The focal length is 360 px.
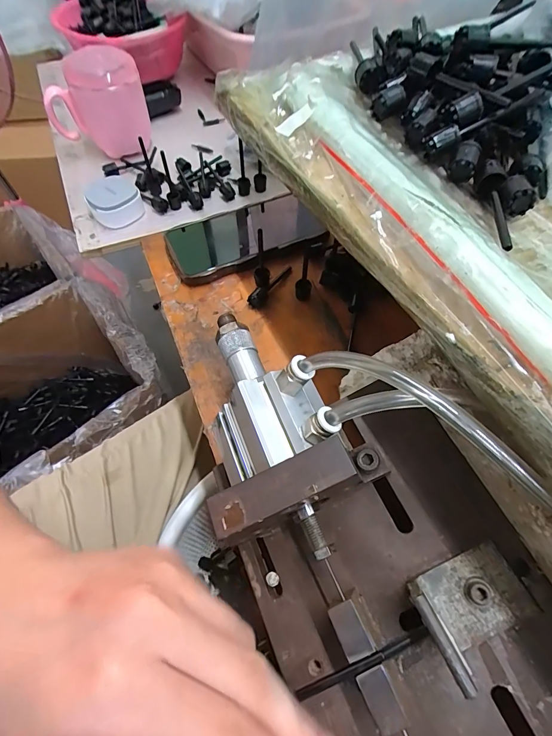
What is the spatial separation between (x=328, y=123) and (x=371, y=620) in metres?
0.284

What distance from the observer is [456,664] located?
13.9 centimetres

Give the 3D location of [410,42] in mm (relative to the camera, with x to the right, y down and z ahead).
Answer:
(86, -210, 229)

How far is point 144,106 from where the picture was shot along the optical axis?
44.0cm

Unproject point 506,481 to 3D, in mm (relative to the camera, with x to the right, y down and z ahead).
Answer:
(137, 67, 212)

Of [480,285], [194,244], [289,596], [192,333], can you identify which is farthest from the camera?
[194,244]

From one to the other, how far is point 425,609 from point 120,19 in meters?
0.724

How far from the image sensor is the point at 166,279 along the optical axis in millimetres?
359

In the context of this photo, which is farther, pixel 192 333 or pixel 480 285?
pixel 192 333

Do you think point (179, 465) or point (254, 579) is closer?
point (254, 579)

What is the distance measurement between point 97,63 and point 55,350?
21.56 inches

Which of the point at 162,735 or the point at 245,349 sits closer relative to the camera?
the point at 162,735

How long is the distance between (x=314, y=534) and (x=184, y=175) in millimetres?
415

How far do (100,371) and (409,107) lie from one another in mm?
871

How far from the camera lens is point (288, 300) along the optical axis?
347mm

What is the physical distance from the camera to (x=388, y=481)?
215mm

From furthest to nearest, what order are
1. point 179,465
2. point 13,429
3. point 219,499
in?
point 13,429
point 179,465
point 219,499

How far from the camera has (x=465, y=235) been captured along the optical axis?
0.156 meters

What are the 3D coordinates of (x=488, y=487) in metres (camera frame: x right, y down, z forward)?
(0.127, 0.071, 0.213)

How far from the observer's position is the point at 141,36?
1.581 ft

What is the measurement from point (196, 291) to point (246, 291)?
0.049 m

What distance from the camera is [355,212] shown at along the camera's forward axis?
0.190 metres

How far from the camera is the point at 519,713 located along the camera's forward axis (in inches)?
6.43
